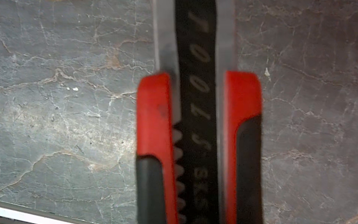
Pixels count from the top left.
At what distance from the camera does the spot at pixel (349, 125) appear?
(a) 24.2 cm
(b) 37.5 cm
(a) 24.2 cm

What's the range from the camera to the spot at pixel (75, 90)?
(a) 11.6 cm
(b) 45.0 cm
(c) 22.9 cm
(c) 22.9 cm

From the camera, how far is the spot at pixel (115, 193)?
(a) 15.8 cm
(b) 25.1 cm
(b) 25.1 cm

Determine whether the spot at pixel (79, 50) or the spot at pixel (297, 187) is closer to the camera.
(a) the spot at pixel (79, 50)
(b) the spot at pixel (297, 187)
(a) the spot at pixel (79, 50)

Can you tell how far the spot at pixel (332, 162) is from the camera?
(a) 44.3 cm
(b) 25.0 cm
(b) 25.0 cm

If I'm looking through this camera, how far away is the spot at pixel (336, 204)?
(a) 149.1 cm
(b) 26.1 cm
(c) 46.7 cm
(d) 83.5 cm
(b) 26.1 cm

